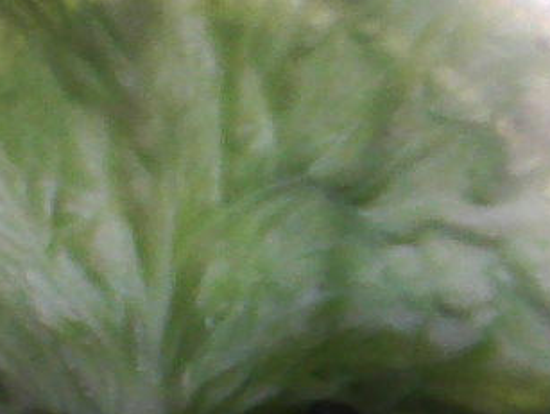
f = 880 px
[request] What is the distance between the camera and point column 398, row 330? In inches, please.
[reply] 4.4 inches.
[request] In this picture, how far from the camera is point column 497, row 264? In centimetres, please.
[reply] 11.3 centimetres.
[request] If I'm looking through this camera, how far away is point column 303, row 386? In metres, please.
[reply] 0.110 metres.
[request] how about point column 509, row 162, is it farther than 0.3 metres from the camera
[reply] No.
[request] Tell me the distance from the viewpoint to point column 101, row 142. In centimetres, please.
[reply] 10.3 centimetres.
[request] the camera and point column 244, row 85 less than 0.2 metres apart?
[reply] Yes.
